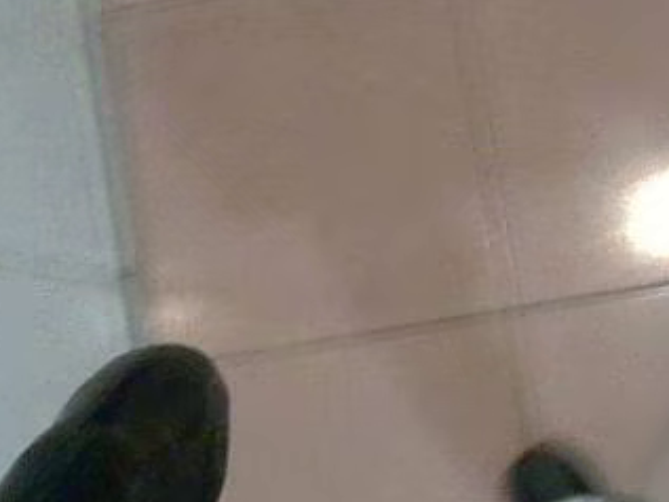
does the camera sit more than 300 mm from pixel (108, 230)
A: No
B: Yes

B

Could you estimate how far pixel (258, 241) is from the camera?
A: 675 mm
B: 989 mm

A

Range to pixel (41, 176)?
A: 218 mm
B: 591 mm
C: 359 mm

B

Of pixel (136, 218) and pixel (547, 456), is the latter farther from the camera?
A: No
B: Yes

A

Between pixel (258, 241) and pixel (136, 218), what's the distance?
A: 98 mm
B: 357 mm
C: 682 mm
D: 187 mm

A

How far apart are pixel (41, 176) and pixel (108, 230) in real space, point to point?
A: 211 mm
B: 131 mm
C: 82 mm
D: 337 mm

C

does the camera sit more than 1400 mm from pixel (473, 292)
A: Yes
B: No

B

